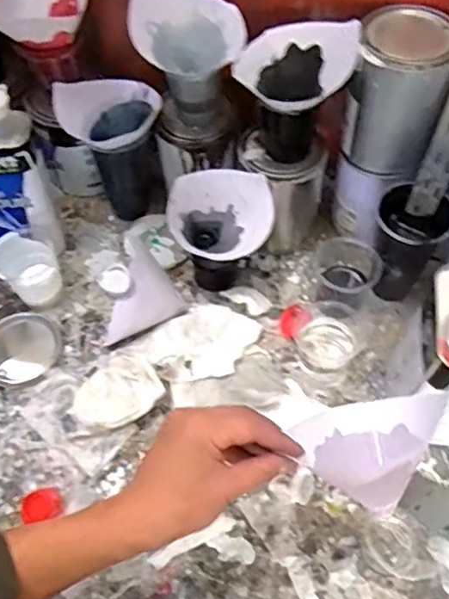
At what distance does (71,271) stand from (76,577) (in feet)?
1.56

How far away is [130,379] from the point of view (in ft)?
2.08

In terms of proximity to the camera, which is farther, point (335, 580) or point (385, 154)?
point (385, 154)

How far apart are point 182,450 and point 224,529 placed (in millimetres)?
244

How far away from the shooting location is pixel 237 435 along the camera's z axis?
15.71 inches

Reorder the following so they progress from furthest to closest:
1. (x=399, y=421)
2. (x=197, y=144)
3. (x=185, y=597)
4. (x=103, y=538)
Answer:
(x=197, y=144) → (x=185, y=597) → (x=399, y=421) → (x=103, y=538)

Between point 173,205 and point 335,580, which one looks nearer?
point 335,580

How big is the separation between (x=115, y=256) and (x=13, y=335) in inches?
6.47

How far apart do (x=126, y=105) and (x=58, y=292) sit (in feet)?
0.79

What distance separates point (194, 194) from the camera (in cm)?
69.9

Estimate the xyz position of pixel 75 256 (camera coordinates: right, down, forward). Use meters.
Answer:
(-0.198, -0.057, 0.800)

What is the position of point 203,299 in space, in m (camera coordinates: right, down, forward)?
(-0.026, 0.000, 0.740)

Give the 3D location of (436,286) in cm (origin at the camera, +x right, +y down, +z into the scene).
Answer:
(19.0, -1.2, 53.3)

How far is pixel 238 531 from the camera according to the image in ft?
1.93

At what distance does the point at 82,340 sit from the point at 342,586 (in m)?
0.40

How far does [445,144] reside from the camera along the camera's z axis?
632 mm

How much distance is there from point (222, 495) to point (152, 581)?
0.24 m

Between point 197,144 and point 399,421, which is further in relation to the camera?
point 197,144

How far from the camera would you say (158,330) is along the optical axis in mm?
702

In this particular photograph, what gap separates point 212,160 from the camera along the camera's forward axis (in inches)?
29.26

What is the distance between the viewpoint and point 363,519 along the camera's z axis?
0.60 metres

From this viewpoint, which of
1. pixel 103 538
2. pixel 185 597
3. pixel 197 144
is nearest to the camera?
pixel 103 538

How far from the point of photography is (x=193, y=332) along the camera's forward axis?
691 millimetres
